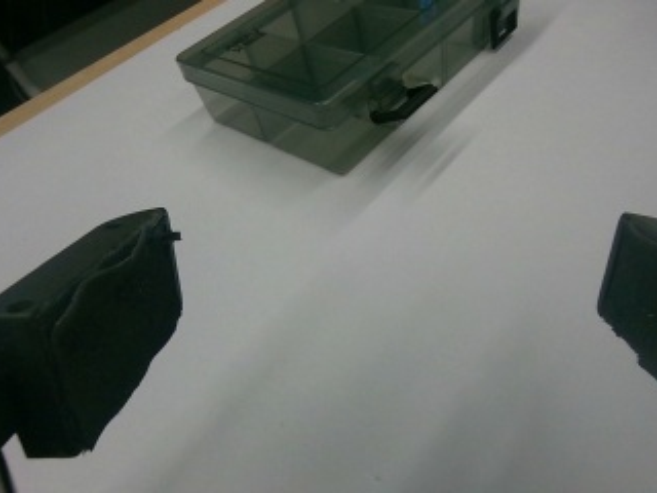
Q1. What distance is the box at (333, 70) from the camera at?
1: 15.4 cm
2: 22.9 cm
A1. 2

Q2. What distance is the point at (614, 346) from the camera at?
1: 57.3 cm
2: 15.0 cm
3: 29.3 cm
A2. 2

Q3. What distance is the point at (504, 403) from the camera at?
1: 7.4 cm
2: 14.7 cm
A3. 2

